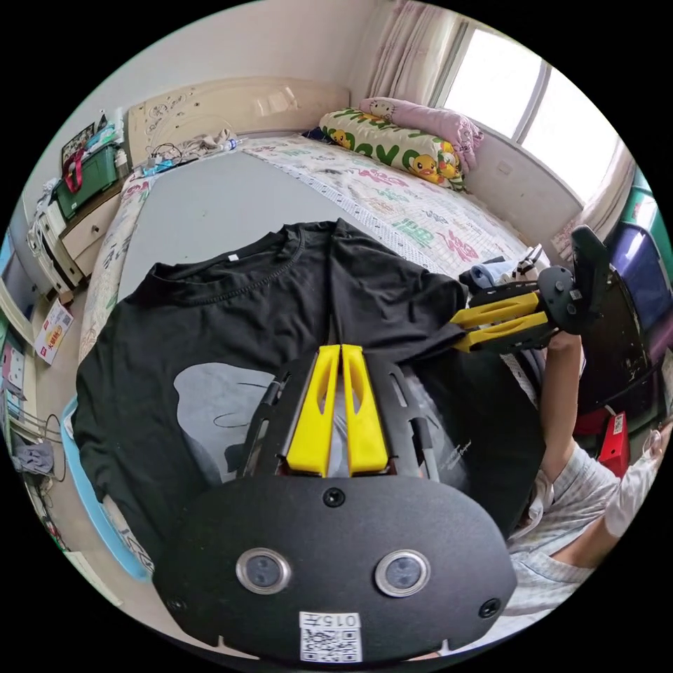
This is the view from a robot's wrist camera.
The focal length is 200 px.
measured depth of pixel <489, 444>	29.0 centimetres
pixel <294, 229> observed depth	45.9 centimetres
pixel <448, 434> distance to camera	29.3 centimetres
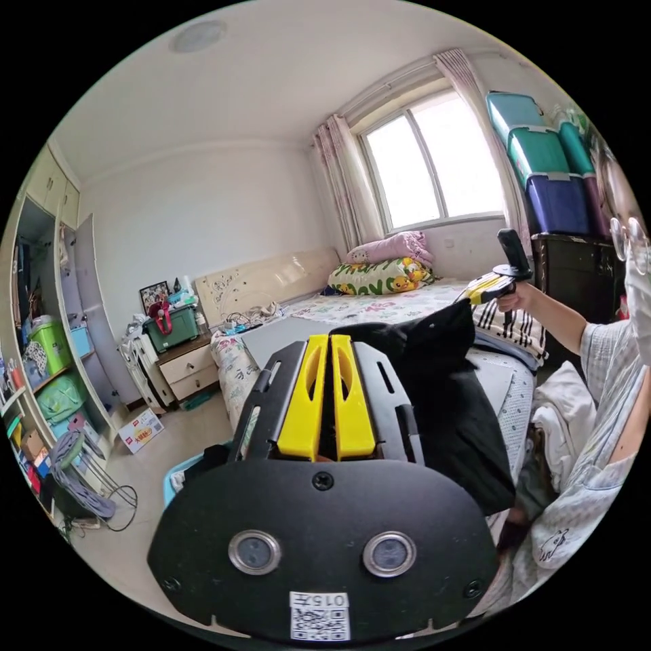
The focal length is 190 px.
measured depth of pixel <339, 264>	400.7 centimetres
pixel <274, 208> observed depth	321.2 centimetres
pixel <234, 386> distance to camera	110.6 centimetres
